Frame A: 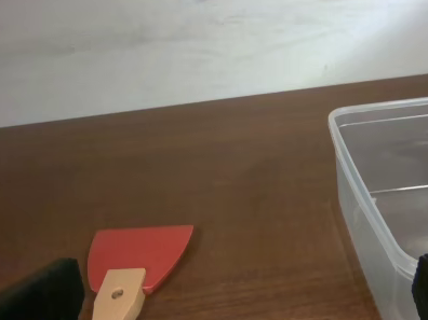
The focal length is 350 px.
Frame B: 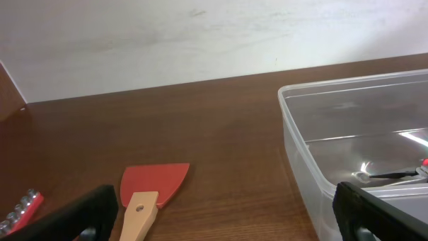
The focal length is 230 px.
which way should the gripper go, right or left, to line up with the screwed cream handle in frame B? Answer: left
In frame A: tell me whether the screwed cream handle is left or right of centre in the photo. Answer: left
